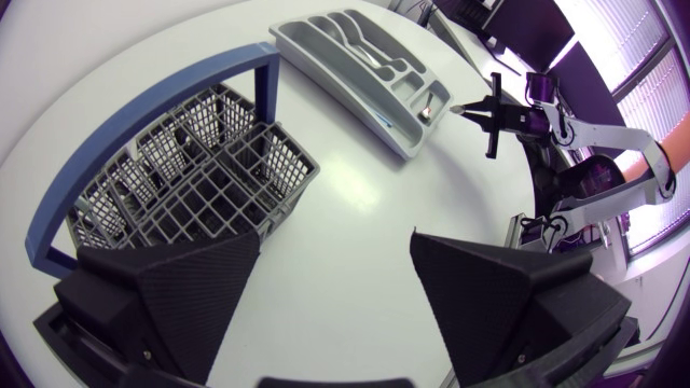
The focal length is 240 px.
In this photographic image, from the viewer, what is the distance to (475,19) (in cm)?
98.4

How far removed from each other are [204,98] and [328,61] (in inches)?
12.25

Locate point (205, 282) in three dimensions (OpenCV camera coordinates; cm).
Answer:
(-3.9, 3.2, 6.1)

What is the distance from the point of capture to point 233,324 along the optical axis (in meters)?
0.230

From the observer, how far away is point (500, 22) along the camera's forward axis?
80.2cm

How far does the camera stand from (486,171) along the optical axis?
1.639ft

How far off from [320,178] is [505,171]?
1.654ft

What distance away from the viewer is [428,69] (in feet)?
1.722

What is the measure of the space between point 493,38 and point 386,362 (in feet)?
5.751

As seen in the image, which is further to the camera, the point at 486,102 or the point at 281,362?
the point at 486,102

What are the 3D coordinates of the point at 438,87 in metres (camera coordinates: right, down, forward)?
(0.254, -0.217, 0.536)

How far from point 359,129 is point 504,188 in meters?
0.401

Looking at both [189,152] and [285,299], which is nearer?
[189,152]

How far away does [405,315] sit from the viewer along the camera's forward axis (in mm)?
299

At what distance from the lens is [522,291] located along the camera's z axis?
0.038m

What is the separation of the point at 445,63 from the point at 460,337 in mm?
821

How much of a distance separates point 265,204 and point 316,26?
45.7 cm

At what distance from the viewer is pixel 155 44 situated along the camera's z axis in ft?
1.171

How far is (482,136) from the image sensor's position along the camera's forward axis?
1.836ft

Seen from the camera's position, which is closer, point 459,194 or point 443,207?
point 443,207

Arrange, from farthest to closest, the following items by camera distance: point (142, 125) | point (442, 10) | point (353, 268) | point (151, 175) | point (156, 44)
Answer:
point (442, 10), point (156, 44), point (353, 268), point (151, 175), point (142, 125)

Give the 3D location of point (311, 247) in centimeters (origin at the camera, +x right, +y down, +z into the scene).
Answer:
(-3.1, 9.2, 30.4)

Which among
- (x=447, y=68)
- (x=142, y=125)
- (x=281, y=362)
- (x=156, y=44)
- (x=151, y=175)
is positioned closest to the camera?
(x=142, y=125)
